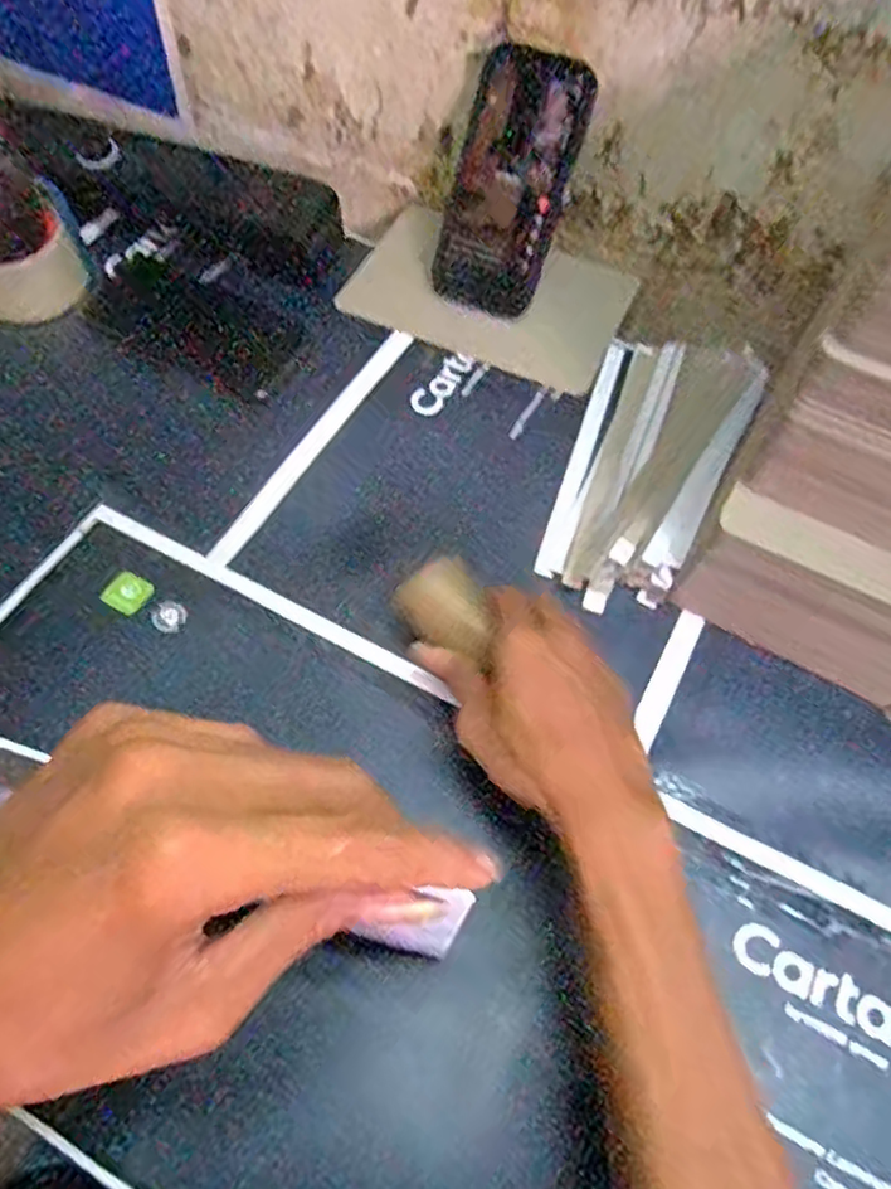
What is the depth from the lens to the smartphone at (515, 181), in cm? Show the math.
Edge pixels: (547, 52), (477, 311)
Real size parallel to the image plane ≈ 20.1 cm
Size in the image = √((547 - 477)² + (311 - 52)²) = 268 px
Focal length ≈ 780 px
Depth = focal length × real size / size in the image = 780 × 20.1 / 268 = 58.5 cm
